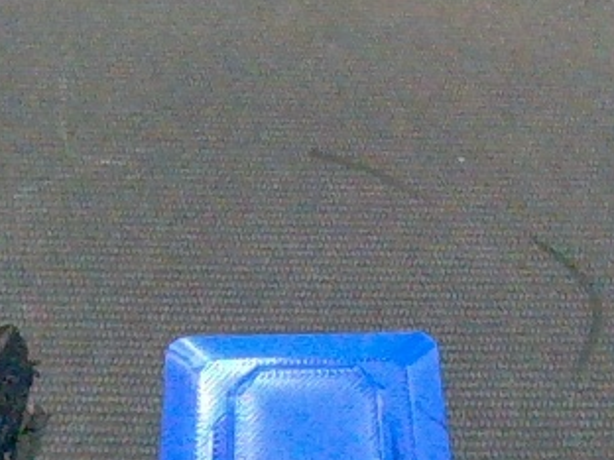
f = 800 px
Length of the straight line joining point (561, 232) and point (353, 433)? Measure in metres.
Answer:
Somewhere around 0.14 metres.
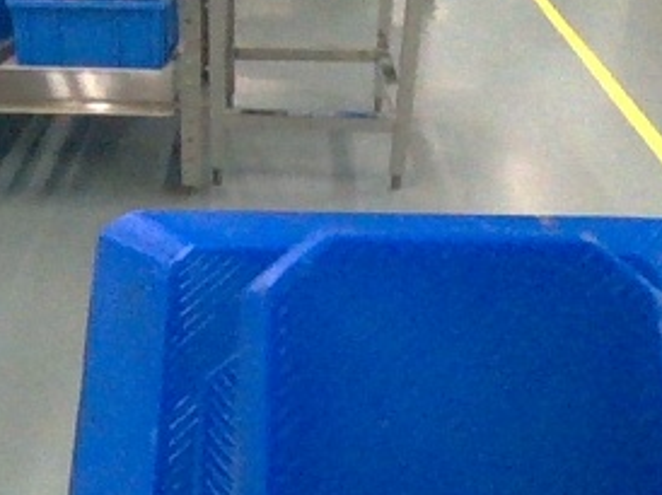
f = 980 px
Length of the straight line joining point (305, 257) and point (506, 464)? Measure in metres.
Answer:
Somewhere around 0.02 metres.
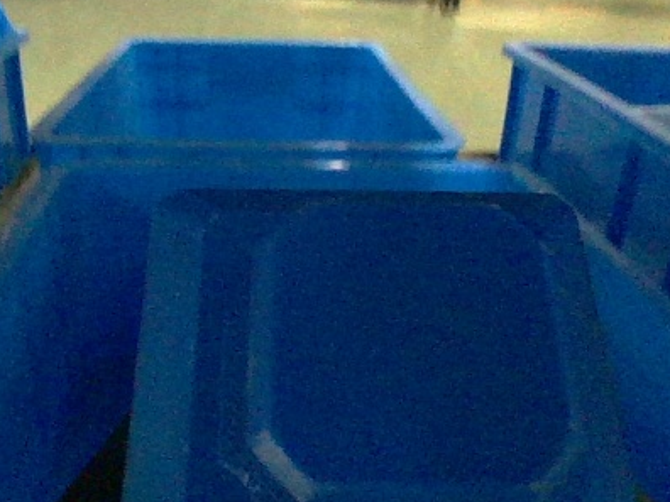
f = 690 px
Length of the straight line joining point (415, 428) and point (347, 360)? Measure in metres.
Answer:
Somewhere around 0.01 metres.
